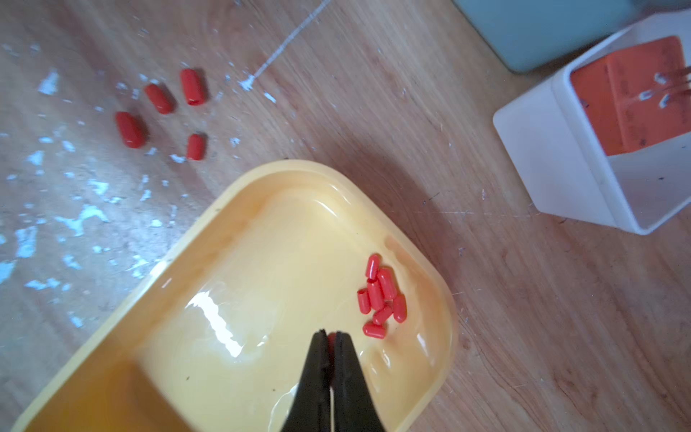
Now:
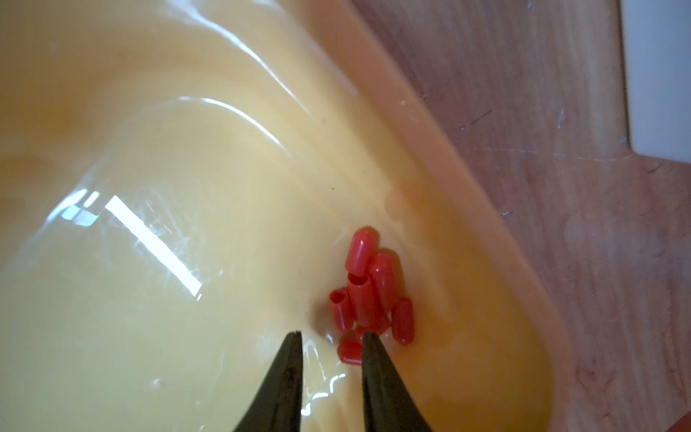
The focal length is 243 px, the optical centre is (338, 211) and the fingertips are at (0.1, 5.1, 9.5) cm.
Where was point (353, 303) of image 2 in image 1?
[370, 297]
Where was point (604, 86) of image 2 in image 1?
[506, 176]
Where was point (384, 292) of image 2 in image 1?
[386, 291]
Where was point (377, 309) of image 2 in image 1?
[384, 301]
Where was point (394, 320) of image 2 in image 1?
[393, 308]
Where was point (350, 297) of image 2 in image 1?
[369, 294]
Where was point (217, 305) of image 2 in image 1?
[303, 295]
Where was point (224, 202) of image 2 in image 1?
[308, 243]
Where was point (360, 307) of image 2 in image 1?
[375, 300]
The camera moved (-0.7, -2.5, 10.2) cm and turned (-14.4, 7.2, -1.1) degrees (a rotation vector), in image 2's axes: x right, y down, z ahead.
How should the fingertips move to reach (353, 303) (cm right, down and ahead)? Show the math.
Match in image 1: (370, 297)
Lens distortion: small
Without the rotation = (370, 297) rotated by (14.4, -7.2, 1.1) degrees = (337, 232)
Disparity in y = 232 - 303 = -71 px
Pixels from centre = 232 - 211 = 21 px
Depth = (focal length * move down - pixels from centre * move ahead) / disparity = (243 * (-2.5) - 21 * 10.2) / (-71) = (-607.5 - 214.2) / (-71) = -821.7 / (-71) = 11.6 cm
Right of the camera ~ 0.7 cm
Down from the camera ~ 4.1 cm
From the fingertips = (right, down, depth) - fingertips = (0.7, 4.1, 11.6) - (0.1, 5.1, 9.5) = (0.6, -1.0, 2.1) cm
Between the fingers? no
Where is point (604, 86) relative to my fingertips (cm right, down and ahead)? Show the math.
Match in image 1: (506, 176)
Lens distortion: small
Without the rotation = (506, 176) rotated by (14.4, -7.2, 1.1) degrees = (475, 118)
Disparity in x = 475 - 604 = -129 px
Pixels from centre = 475 - 338 = 137 px
Depth = (focal length * move right - pixels from centre * move ahead) / disparity = (243 * (-0.7) - 137 * 10.2) / (-129) = (-170.1 - 1397.4) / (-129) = -1567.5 / (-129) = 12.2 cm
Right of the camera ~ 13.4 cm
Down from the camera ~ -5.9 cm
From the fingertips = (right, down, depth) - fingertips = (13.4, -5.9, 12.2) - (0.1, 5.1, 9.5) = (13.3, -11.0, 2.7) cm
Between the fingers? no
